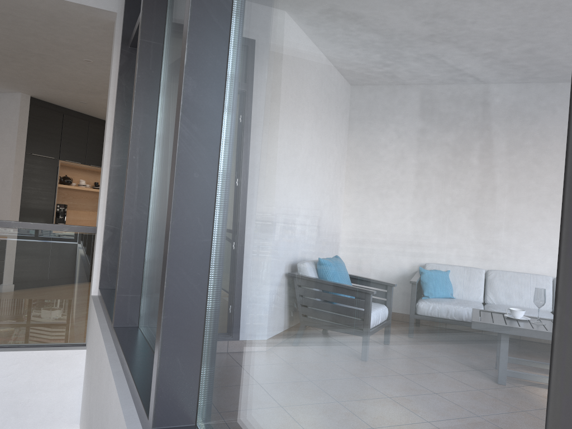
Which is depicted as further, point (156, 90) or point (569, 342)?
point (156, 90)

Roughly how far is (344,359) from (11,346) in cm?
354

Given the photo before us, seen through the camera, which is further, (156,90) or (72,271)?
(72,271)

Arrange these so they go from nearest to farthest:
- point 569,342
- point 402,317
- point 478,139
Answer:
point 569,342 < point 478,139 < point 402,317

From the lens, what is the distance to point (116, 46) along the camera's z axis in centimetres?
368

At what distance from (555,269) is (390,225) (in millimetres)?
244

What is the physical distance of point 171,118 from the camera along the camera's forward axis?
219 cm

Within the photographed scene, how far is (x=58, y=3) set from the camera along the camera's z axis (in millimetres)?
3603

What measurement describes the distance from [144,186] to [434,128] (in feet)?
7.03

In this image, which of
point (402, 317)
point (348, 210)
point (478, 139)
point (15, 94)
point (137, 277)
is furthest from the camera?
point (15, 94)

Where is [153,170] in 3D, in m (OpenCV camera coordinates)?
(-0.67, -0.23, 2.52)

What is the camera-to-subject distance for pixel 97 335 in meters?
2.80

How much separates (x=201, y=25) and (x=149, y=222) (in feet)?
4.34

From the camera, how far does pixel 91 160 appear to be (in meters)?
7.98

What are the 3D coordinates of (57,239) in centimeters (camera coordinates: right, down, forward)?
(-168, 18, 364)

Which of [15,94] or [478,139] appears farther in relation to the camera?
[15,94]

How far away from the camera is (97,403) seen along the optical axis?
244 cm

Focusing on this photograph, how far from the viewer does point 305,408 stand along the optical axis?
32.3 inches

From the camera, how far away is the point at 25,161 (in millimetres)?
6828

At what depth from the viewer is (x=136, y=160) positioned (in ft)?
8.24

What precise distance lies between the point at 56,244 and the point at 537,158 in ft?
12.2

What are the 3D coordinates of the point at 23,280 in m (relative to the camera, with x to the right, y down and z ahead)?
(-1.88, 0.47, 3.55)

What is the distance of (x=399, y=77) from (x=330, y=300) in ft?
1.14
